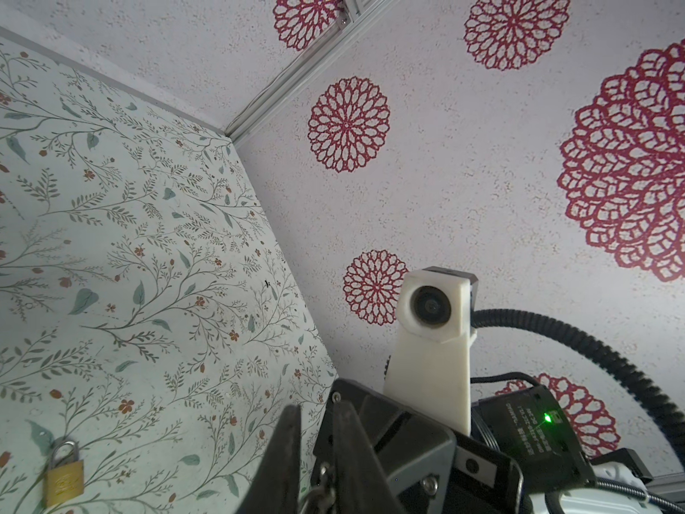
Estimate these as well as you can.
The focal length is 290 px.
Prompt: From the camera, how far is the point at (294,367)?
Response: 0.55 metres

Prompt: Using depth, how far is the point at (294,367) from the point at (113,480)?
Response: 0.32 metres

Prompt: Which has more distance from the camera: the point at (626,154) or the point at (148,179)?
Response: the point at (626,154)

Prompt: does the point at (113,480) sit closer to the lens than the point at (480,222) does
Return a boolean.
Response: true

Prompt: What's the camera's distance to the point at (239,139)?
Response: 0.77 metres

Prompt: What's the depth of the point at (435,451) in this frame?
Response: 0.13 metres

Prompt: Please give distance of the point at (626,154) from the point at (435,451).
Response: 0.66 metres

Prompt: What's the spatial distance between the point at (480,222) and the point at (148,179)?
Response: 0.63 metres

